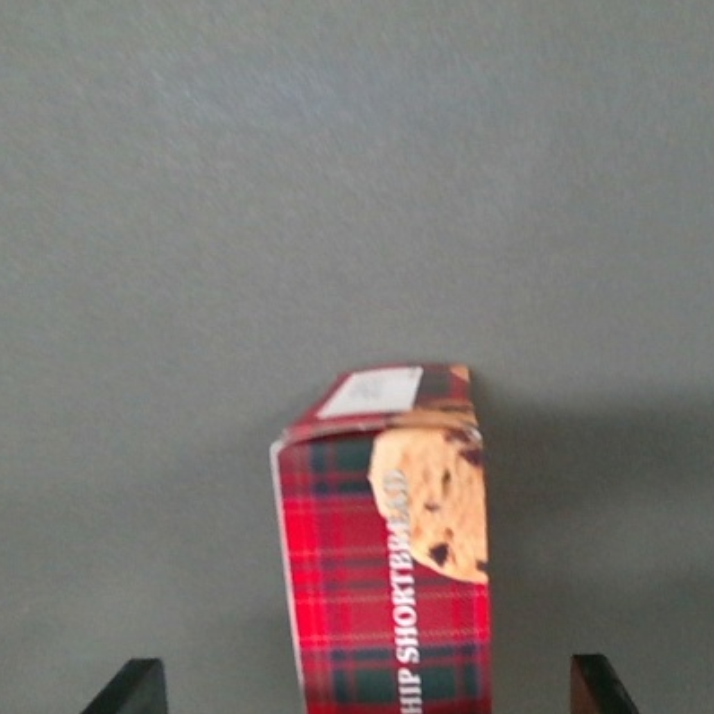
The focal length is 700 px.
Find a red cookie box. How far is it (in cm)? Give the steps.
Location: (393, 607)
Edges: (290, 619), (491, 608)
Apparent span = √((491 - 290)² + (619 - 608)²) = 201 px
True span ≈ 3.8 cm
Depth = focal length × true span / apparent span = 700 × 3.8 / 201 = 13.2 cm
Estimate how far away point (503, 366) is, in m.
0.207
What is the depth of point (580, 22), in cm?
18.6
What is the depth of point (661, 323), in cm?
20.3
